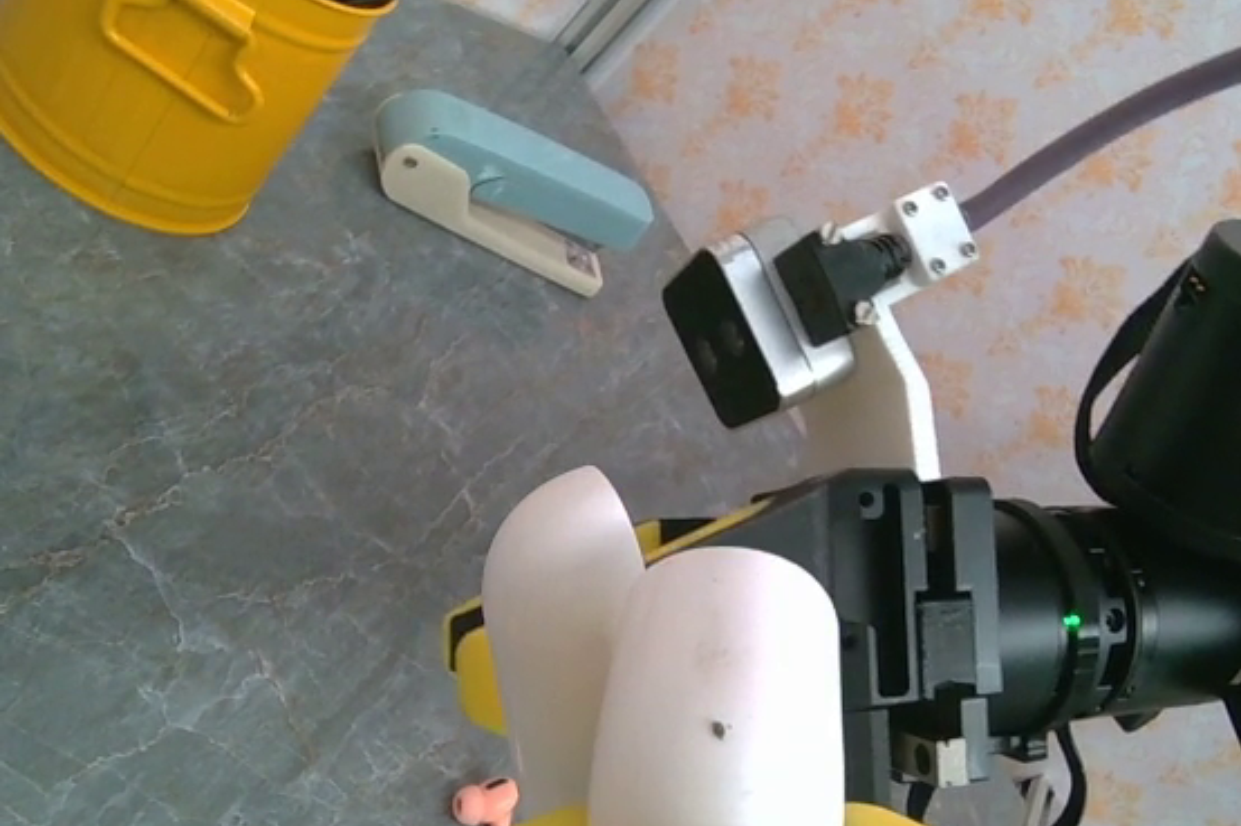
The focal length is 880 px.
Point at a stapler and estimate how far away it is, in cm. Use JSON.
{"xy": [464, 169], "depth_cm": 43.6}
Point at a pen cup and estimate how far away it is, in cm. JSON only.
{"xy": [157, 104], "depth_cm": 27.9}
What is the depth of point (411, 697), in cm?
31.0
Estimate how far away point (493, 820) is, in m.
0.305
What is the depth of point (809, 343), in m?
0.194
